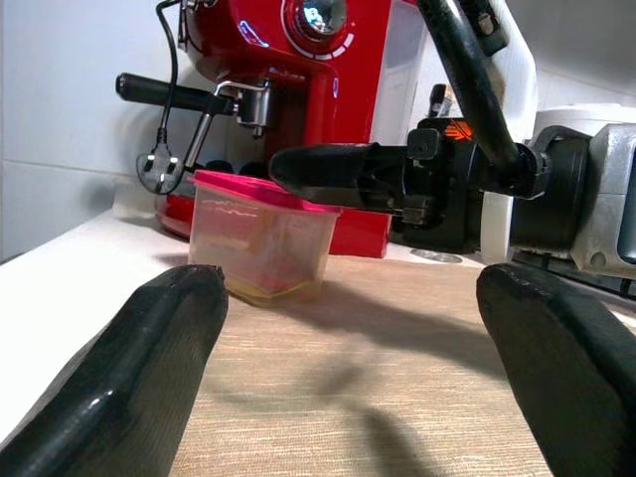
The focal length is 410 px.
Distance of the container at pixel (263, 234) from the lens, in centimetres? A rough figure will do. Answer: About 24 cm.
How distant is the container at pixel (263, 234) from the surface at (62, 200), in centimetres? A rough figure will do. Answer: They're about 47 cm apart.
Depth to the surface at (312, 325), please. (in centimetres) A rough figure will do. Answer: Around 22 cm.
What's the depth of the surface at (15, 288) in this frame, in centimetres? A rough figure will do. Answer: Looks like 21 cm.
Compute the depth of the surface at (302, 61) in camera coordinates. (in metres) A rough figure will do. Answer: The surface at (302, 61) sits about 0.39 m away.
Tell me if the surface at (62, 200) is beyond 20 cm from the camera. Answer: yes
